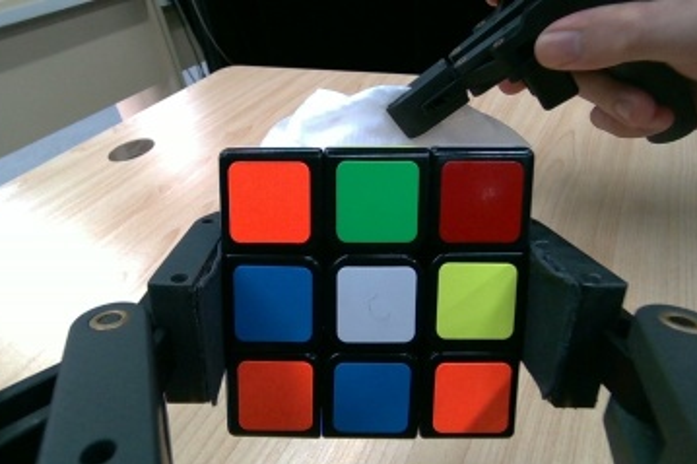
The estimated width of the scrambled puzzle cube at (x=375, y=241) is 5.8 centimetres.
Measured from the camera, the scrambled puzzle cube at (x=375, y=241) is 8.1 centimetres away.
